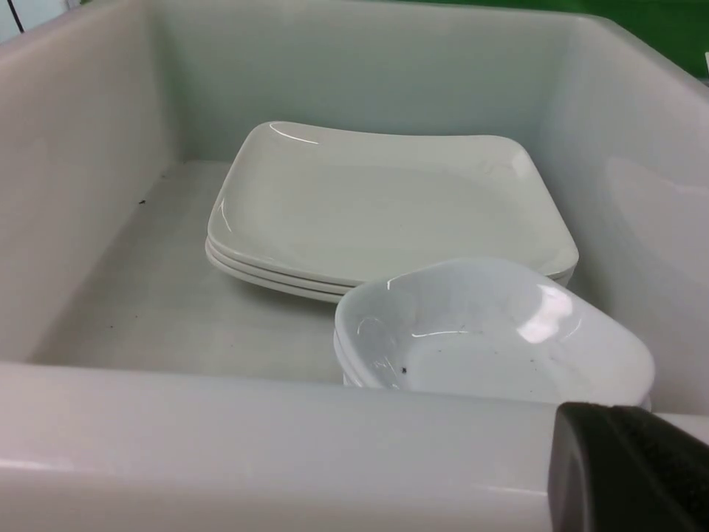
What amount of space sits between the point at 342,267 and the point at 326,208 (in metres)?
0.08

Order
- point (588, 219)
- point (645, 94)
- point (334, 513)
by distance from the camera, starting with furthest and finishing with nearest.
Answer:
point (588, 219) > point (645, 94) > point (334, 513)

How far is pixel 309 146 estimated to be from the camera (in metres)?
0.56

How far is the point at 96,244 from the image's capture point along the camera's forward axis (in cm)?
44.9

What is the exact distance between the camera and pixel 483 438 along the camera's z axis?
0.14 m

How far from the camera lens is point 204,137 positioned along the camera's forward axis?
604 mm

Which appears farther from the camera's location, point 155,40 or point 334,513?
point 155,40

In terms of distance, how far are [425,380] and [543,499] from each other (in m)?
0.18

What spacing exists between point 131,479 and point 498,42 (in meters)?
0.51

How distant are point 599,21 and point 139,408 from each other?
1.679 ft

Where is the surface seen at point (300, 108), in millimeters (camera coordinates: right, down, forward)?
(-48, -139, 589)

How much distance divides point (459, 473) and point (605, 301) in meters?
0.33

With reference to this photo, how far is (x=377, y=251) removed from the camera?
440 millimetres

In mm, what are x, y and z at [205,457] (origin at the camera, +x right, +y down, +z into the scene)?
(-31, 40, 138)

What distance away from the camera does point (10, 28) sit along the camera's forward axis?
3.891 feet

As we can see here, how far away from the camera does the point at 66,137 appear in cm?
41.0

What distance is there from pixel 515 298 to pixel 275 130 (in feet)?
0.98

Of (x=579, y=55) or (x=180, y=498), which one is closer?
(x=180, y=498)

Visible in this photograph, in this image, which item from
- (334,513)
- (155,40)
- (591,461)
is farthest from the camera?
(155,40)

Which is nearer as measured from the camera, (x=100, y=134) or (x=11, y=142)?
(x=11, y=142)

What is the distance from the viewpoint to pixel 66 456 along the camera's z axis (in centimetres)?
13.7

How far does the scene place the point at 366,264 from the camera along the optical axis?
0.42m

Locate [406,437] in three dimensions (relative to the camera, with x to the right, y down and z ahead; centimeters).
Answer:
(1.1, 3.7, 14.4)
